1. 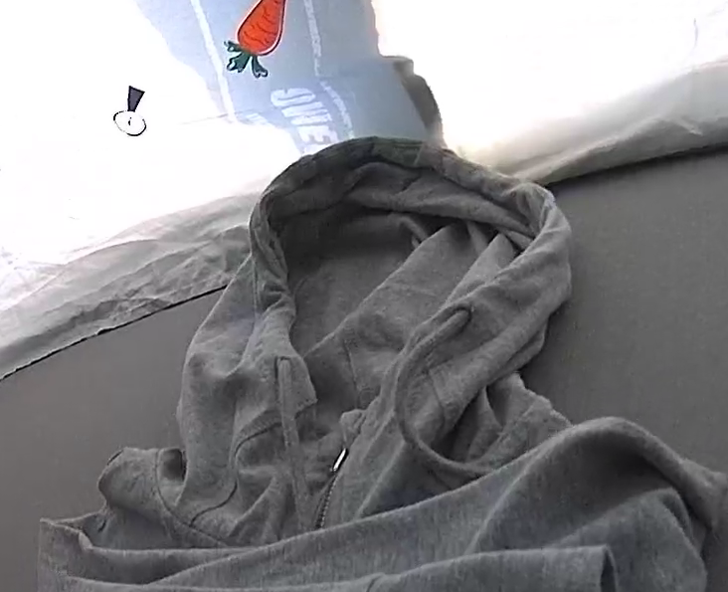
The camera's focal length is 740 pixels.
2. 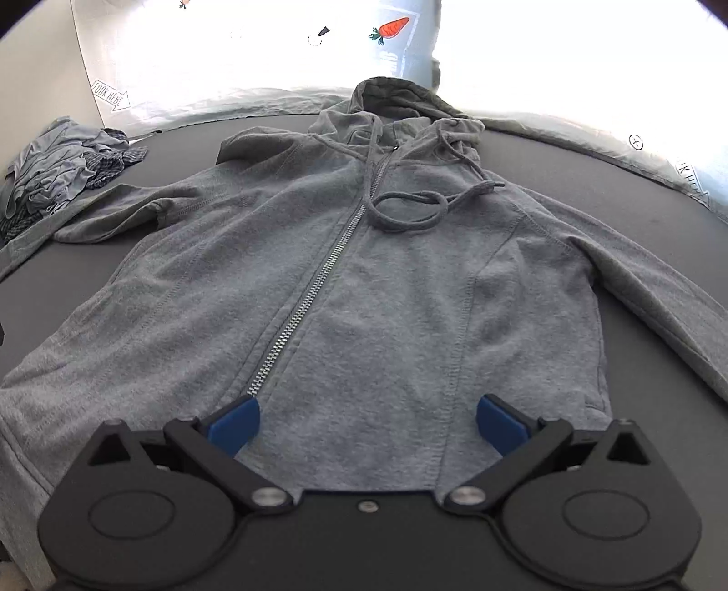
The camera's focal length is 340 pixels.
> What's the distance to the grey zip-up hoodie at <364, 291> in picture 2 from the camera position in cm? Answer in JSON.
{"value_cm": 21.1}
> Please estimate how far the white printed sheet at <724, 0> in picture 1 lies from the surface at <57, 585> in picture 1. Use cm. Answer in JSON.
{"value_cm": 47.1}
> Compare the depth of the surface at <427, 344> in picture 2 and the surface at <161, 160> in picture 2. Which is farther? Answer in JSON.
{"value": "surface at <161, 160> in picture 2"}
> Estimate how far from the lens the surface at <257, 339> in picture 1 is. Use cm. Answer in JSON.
{"value_cm": 38.7}
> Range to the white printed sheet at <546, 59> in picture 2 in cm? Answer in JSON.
{"value_cm": 36.0}
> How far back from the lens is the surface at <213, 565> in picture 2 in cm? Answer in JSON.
{"value_cm": 3.7}
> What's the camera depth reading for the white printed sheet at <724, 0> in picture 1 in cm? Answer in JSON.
{"value_cm": 35.4}
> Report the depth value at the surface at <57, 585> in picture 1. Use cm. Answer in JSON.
{"value_cm": 34.7}
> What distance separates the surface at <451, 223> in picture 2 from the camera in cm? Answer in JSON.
{"value_cm": 25.3}
